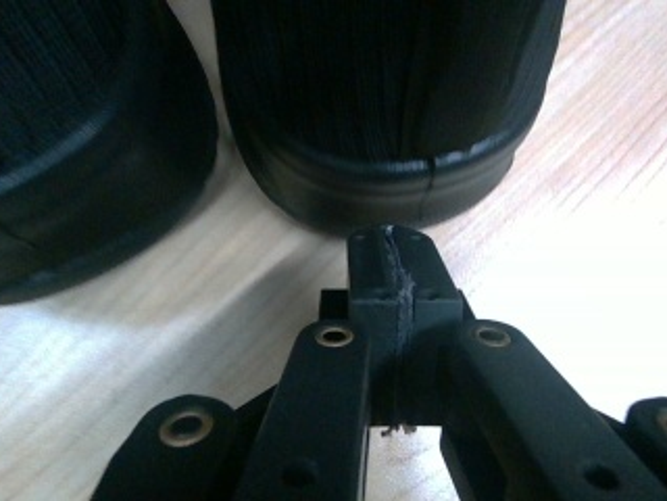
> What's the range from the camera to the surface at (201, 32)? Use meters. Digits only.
0.145
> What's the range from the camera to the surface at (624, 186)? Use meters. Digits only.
0.138
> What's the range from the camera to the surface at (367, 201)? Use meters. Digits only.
0.097
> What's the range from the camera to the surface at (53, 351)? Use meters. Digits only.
0.124
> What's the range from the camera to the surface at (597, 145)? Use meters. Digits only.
0.140
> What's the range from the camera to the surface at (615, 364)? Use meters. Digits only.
0.126
